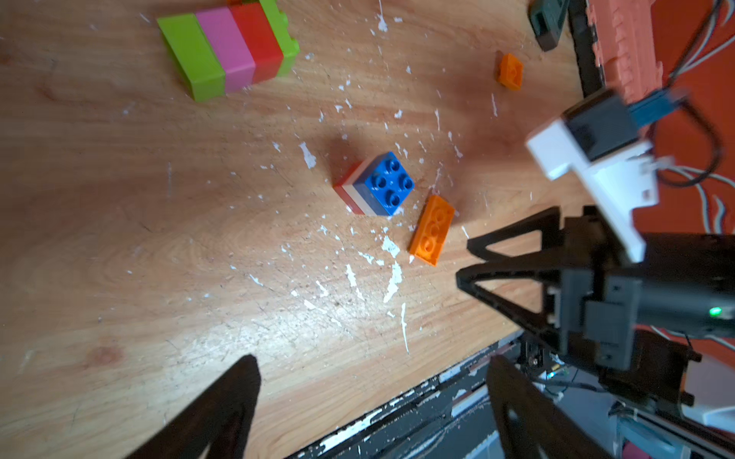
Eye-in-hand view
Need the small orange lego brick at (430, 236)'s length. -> about 0.064 metres
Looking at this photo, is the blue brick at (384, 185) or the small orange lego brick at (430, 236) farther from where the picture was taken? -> the small orange lego brick
